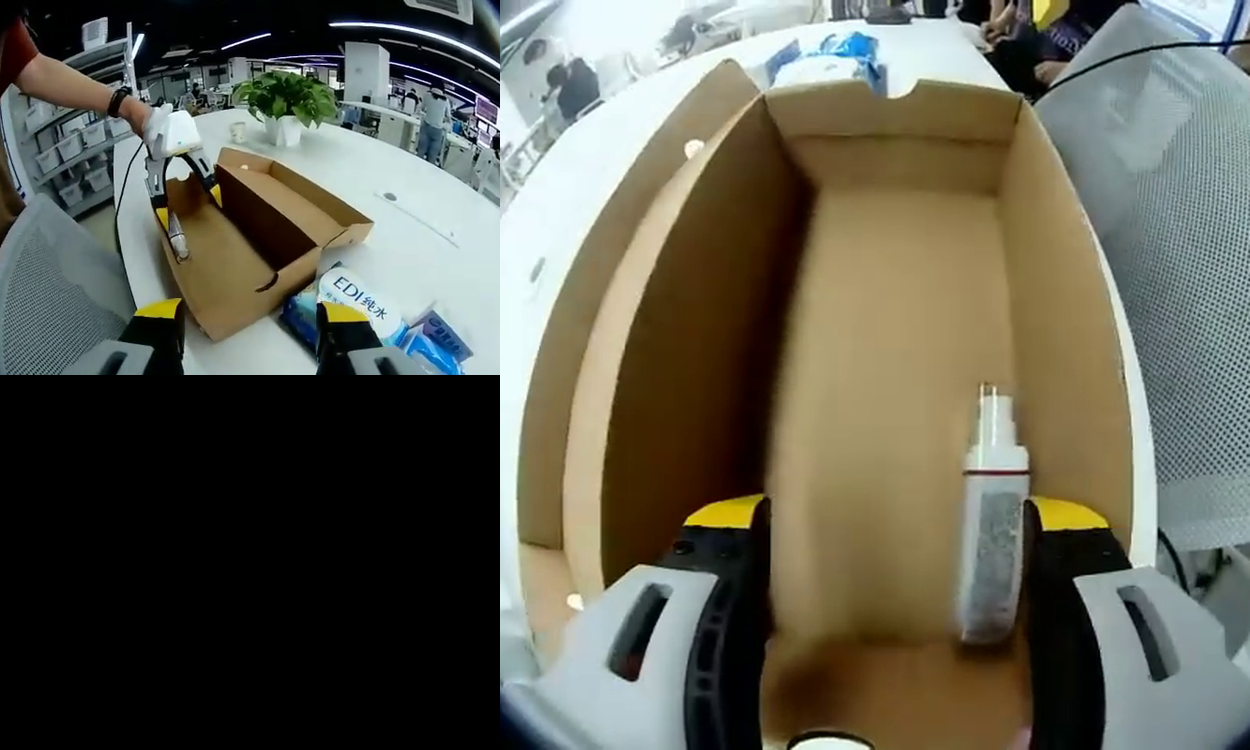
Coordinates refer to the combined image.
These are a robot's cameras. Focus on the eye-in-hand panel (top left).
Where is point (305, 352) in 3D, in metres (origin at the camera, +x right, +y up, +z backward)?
(0.066, -0.190, -0.164)

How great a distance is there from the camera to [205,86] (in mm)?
6000

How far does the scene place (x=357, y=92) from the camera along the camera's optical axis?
14.052 feet

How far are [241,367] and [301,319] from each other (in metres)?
0.091

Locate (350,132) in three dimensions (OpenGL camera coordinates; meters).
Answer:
(0.571, 0.329, -1.006)

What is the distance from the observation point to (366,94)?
4119 millimetres

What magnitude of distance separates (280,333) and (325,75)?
22.834ft

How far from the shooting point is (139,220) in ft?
1.314

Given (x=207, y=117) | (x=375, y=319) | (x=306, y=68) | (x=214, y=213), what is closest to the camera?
(x=375, y=319)

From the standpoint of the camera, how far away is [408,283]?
0.217 m

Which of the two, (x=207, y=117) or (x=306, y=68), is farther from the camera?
(x=306, y=68)

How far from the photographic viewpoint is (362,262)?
27.2 cm

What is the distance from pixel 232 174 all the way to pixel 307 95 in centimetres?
46.9

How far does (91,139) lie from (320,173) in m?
2.326

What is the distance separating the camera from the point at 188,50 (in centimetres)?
468.4

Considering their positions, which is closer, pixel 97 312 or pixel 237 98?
pixel 97 312

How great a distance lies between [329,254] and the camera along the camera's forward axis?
0.297 m
